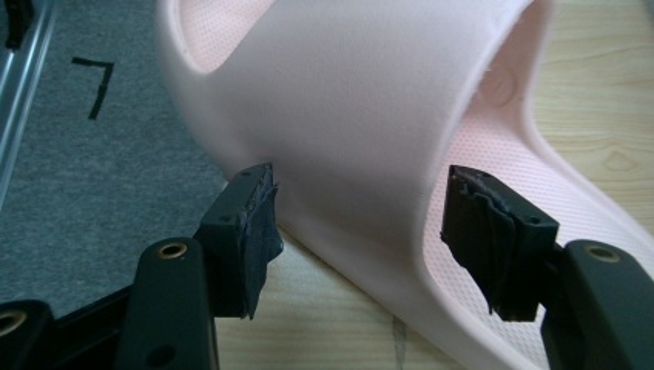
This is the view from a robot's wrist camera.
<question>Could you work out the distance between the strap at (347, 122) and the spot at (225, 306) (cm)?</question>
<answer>around 6.4 centimeters</answer>
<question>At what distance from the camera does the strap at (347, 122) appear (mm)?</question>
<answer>around 106 millimeters</answer>
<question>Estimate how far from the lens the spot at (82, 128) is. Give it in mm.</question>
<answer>around 790 millimeters</answer>
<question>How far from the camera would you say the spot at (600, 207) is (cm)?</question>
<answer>around 16.8 centimeters</answer>
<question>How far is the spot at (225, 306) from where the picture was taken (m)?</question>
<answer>around 0.074 meters</answer>
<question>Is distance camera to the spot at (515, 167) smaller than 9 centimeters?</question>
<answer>no</answer>
